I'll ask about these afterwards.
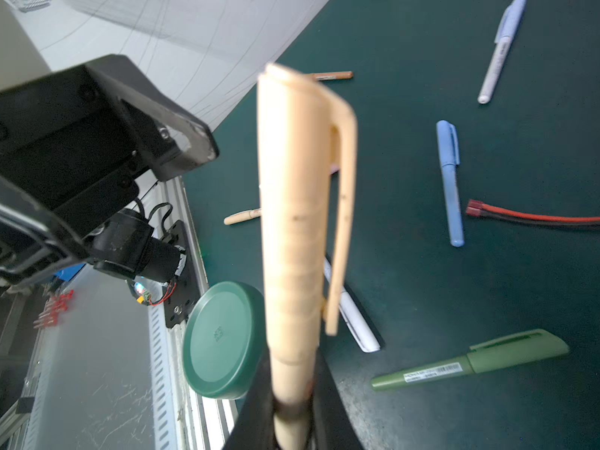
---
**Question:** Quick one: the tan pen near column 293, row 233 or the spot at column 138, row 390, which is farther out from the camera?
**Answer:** the spot at column 138, row 390

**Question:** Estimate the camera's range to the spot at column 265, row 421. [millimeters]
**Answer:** 62 mm

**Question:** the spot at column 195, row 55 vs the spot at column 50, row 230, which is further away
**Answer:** the spot at column 195, row 55

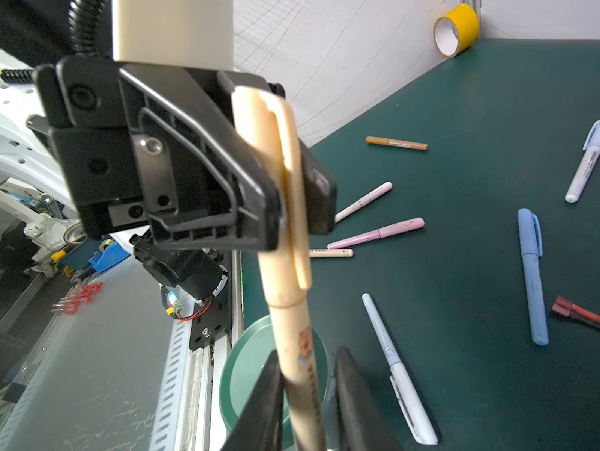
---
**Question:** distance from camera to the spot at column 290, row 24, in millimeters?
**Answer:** 542 mm

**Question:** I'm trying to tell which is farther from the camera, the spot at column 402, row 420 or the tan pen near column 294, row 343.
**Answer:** the spot at column 402, row 420

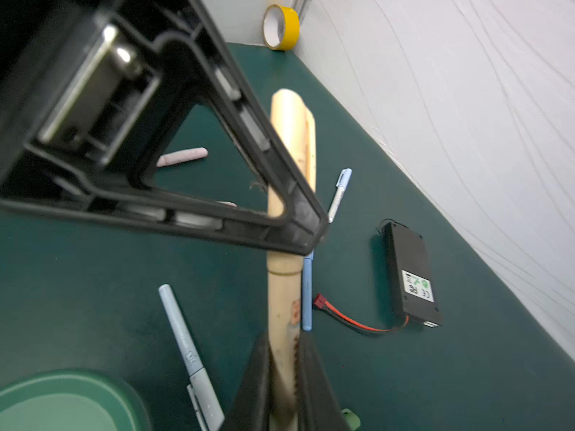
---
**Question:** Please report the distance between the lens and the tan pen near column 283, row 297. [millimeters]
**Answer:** 84 mm

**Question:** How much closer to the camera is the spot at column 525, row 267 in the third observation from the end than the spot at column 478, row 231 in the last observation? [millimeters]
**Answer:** 306 mm

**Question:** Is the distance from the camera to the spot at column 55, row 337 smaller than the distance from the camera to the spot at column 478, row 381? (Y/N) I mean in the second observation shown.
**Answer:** N

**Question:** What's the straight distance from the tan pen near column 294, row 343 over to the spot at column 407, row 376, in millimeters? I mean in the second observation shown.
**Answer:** 210 mm

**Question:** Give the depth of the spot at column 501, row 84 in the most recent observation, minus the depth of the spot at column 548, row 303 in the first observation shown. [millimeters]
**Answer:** 223 mm

